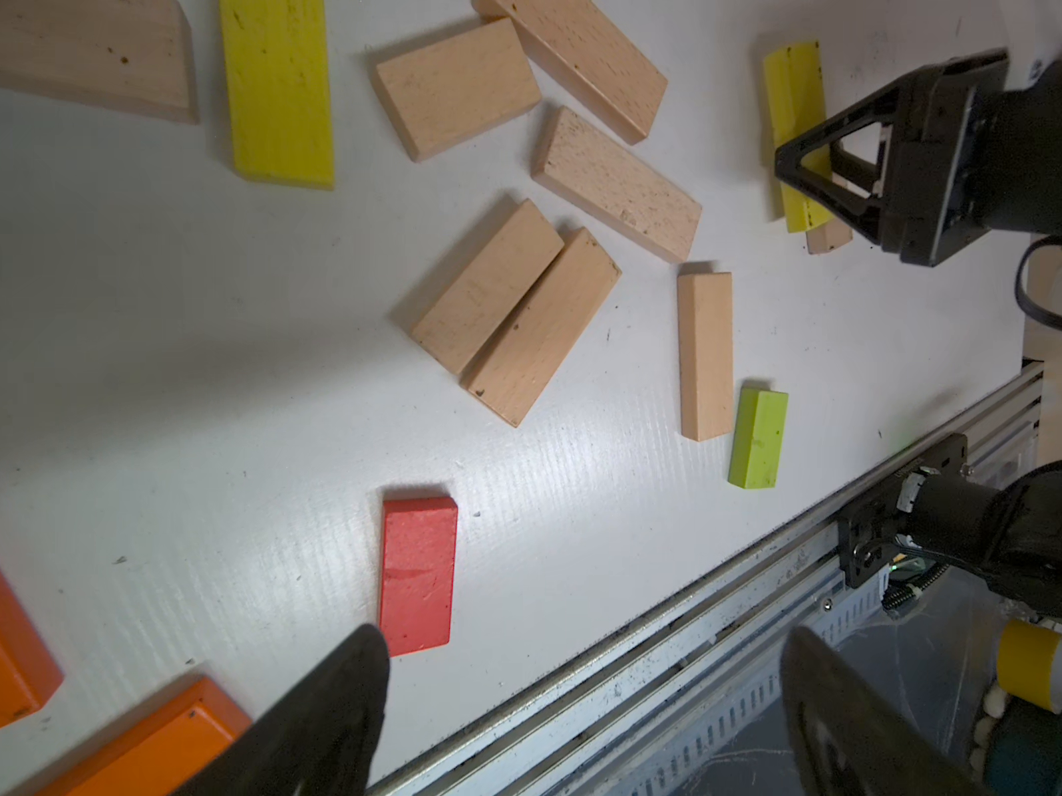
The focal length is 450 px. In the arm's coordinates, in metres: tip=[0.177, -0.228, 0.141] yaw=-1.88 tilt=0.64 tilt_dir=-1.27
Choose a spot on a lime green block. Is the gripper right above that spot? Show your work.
Lime green block: at (762, 405)
Spot straight below the gripper: (443, 490)
Error right in the image ≈ 0.193 m
Error up in the image ≈ 0.023 m
Image right, in the arm's axes = (cos(yaw), sin(yaw)) = (cos(-1.88), sin(-1.88)) = (-0.304, -0.953)
Image up, in the arm's axes = (-sin(yaw), cos(yaw)) = (0.953, -0.304)
Move = error right · image right + error up · image up = 0.193 · (-0.304, -0.953) + 0.023 · (0.953, -0.304) = (-0.037, -0.191) m
Target = tip + move = (0.177, -0.228) + (-0.037, -0.191) = (0.140, -0.419) m
Length of the move = √((-0.037)² + (-0.191)²) = 0.195 m
Lined up (within 0.02 m)? 0.195 ≥ 0.02, so no
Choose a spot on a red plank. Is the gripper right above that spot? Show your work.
Red plank: at (421, 522)
Spot straight below the gripper: (443, 490)
Error right in the image ≈ -0.011 m
Error up in the image ≈ -0.009 m
Image right, in the arm's axes = (cos(yaw), sin(yaw)) = (cos(-1.88), sin(-1.88)) = (-0.304, -0.953)
Image up, in the arm's axes = (-sin(yaw), cos(yaw)) = (0.953, -0.304)
Move = error right · image right + error up · image up = -0.011 · (-0.304, -0.953) + (-0.009) · (0.953, -0.304) = (-0.005, 0.013) m
Target = tip + move = (0.177, -0.228) + (-0.005, 0.013) = (0.172, -0.215) m
Length of the move = √((-0.005)² + 0.013²) = 0.014 m
Lined up (within 0.02 m)? 0.014 < 0.02, so yes
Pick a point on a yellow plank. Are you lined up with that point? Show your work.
Yellow plank: at (274, 31)
Spot straight below the gripper: (443, 490)
Error right in the image ≈ -0.049 m
Error up in the image ≈ 0.154 m
Image right, in the arm's axes = (cos(yaw), sin(yaw)) = (cos(-1.88), sin(-1.88)) = (-0.304, -0.953)
Image up, in the arm's axes = (-sin(yaw), cos(yaw)) = (0.953, -0.304)
Move = error right · image right + error up · image up = -0.049 · (-0.304, -0.953) + 0.154 · (0.953, -0.304) = (0.162, 0.000) m
Target = tip + move = (0.177, -0.228) + (0.162, 0.000) = (0.339, -0.228) m
Length of the move = √(0.162² + 0.000²) = 0.162 m
Lined up (within 0.02 m)? 0.162 ≥ 0.02, so no
